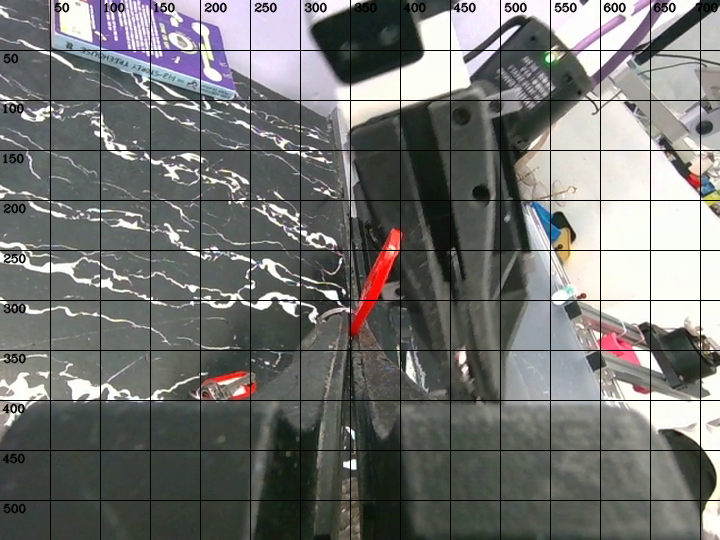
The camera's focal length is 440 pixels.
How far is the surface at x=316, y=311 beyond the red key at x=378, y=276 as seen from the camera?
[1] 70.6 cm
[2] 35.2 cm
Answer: 2
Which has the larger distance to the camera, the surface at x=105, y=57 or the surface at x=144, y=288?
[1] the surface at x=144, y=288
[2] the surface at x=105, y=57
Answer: 2
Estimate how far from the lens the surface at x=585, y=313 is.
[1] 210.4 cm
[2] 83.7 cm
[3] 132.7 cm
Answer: 2
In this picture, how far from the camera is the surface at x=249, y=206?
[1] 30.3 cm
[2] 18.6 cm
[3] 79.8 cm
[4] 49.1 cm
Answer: 4
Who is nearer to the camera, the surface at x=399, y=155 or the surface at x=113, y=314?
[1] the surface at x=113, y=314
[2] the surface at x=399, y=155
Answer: 2
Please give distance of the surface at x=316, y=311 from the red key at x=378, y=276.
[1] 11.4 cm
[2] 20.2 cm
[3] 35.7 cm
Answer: 3
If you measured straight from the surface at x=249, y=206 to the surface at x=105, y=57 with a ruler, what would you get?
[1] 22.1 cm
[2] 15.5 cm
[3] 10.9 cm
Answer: 1
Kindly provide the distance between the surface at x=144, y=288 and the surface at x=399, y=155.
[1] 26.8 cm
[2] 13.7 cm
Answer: 1
